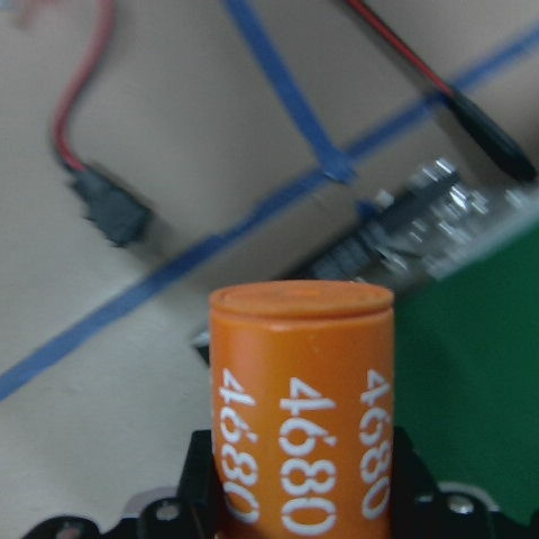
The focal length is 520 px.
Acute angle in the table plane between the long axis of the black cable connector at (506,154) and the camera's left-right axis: 48 degrees
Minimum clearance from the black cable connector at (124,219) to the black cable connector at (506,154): 145mm
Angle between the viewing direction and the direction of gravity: 10 degrees
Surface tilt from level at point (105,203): 9 degrees
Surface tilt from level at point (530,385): 4 degrees
